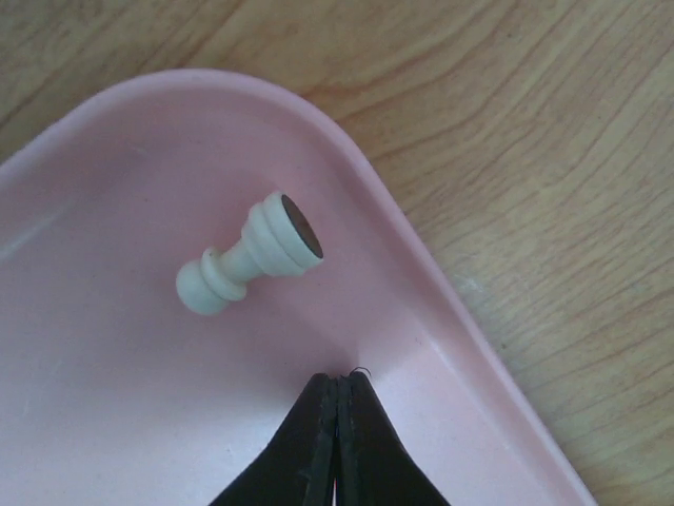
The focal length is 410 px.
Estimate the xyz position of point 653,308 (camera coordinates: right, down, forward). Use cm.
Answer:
(8.2, 1.5, 10.6)

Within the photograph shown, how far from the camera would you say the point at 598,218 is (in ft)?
0.321

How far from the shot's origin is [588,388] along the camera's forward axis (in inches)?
4.31

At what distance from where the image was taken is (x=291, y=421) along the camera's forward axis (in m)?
0.068

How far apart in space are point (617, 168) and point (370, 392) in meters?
0.077

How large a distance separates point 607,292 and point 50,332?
130 mm

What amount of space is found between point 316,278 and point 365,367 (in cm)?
2.5

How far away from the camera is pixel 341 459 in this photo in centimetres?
6.5

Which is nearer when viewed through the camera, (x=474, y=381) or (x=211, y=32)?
(x=211, y=32)

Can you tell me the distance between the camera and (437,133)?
0.290 ft

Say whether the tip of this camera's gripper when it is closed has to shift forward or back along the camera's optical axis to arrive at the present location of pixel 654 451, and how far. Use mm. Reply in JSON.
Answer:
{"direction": "forward", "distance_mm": 23}

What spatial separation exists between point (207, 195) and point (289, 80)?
2.8cm

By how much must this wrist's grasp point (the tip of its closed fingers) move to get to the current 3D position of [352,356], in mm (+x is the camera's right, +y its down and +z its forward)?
(2, -10, 0)

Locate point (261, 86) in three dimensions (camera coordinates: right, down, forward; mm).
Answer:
(-13, -28, 70)

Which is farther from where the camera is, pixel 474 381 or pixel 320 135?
pixel 474 381

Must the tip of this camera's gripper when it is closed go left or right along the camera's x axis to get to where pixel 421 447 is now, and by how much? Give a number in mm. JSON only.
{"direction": "right", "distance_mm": 20}

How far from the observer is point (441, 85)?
0.086 metres

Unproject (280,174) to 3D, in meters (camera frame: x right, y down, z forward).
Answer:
(-0.011, -0.016, 0.083)

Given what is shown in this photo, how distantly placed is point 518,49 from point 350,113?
0.038m

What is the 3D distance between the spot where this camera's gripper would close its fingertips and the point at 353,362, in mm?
9

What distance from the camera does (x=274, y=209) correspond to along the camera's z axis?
0.075 metres

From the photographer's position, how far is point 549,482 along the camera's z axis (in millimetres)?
112

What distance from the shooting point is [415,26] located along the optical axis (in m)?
0.082

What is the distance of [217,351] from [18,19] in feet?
0.240

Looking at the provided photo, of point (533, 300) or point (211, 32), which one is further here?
point (533, 300)
